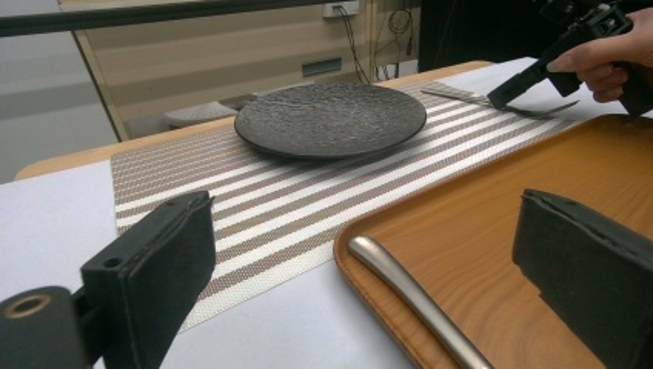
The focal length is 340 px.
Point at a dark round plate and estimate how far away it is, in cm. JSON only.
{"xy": [331, 120], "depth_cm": 38.6}
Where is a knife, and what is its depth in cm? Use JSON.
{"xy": [365, 249], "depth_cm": 21.0}
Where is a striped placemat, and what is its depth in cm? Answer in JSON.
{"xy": [287, 199], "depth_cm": 27.2}
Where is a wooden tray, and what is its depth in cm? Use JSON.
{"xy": [445, 229], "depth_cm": 22.9}
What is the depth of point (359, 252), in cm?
20.8
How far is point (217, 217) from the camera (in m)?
0.26
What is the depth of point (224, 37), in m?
1.30
